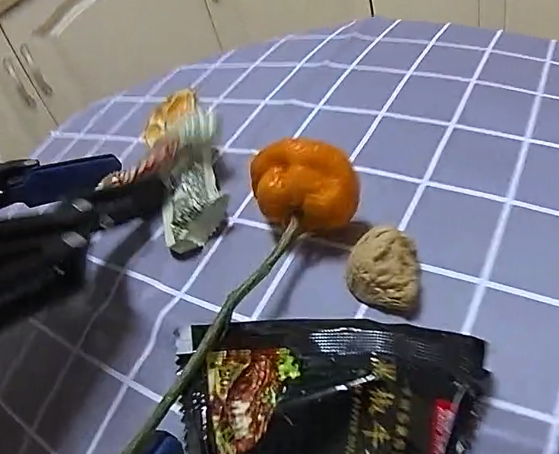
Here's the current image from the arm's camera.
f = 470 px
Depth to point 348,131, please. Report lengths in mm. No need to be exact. roughly 208 millimeters
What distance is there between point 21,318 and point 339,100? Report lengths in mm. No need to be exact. roughly 172 millimeters
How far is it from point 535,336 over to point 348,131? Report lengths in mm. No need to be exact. roughly 124 millimeters
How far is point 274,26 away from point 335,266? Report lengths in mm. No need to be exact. roughly 1092 millimeters
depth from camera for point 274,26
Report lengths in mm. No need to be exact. roughly 1117 millimeters
